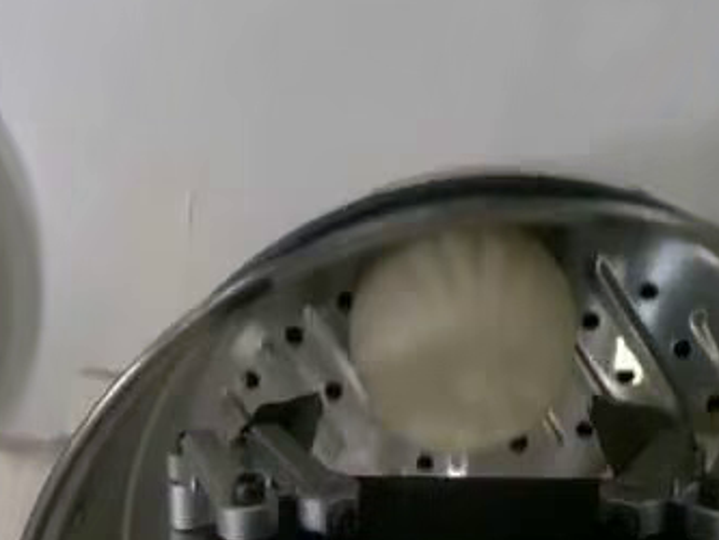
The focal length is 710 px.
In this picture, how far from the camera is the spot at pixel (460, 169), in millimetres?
385 mm

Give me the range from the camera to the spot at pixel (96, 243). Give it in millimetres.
409 mm

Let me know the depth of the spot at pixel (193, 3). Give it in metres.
0.380 m

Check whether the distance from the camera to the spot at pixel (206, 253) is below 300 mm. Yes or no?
No

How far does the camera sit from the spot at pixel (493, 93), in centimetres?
37.6 cm

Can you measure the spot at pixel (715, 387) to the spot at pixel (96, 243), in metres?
0.325 m

